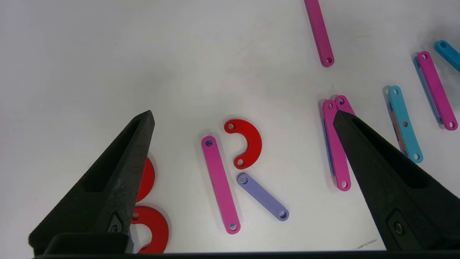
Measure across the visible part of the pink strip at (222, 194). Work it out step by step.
Real span ≈ 13.2 cm
Edges: (206, 136), (234, 233)
Apparent span = √((234 − 206)² + (233 − 136)²) = 101 px
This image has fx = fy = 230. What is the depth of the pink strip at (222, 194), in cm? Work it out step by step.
Depth = focal length × real span / apparent span = 230 × 13.2 / 101 = 30.1 cm
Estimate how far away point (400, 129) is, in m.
0.343
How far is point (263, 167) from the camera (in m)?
0.322
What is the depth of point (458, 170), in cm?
35.4
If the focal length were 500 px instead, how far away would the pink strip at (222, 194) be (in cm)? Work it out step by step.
Depth = focal length × real span / apparent span = 500 × 13.2 / 101 = 65.3 cm
